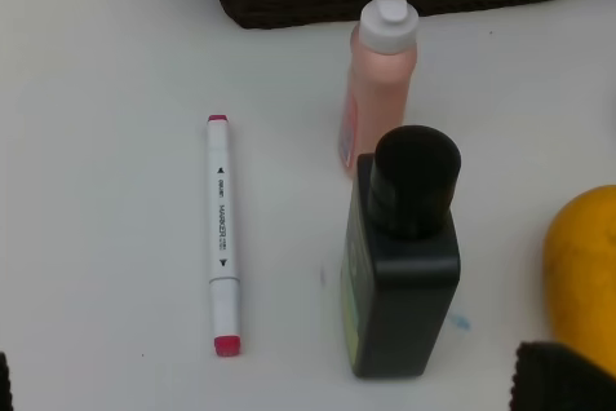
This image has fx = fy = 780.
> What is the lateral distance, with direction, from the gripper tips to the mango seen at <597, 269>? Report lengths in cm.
My estimate is 16 centimetres right.
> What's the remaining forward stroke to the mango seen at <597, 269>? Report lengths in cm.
21 centimetres forward.
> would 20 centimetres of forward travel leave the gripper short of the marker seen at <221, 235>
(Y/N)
Y
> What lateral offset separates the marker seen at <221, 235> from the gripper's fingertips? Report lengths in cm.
From here, 1 centimetre left.
